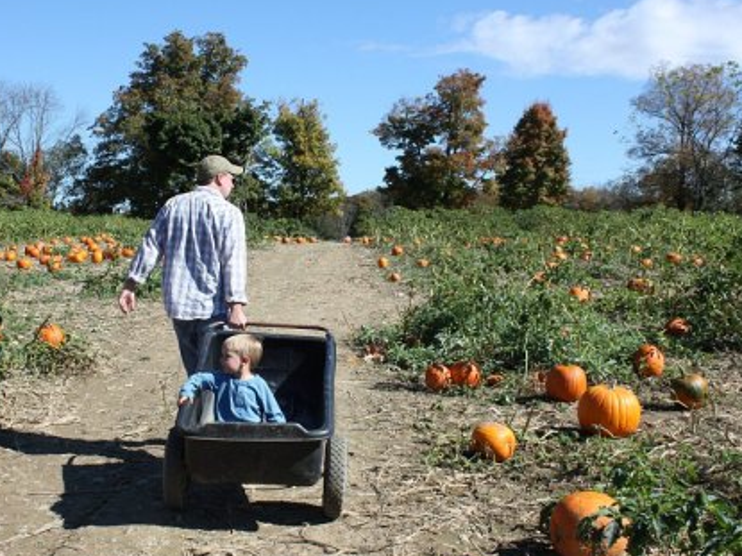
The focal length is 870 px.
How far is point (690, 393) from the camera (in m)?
5.96
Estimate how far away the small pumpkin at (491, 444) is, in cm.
513.7
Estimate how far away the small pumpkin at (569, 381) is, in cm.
629.3
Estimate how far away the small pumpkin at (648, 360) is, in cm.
678.1
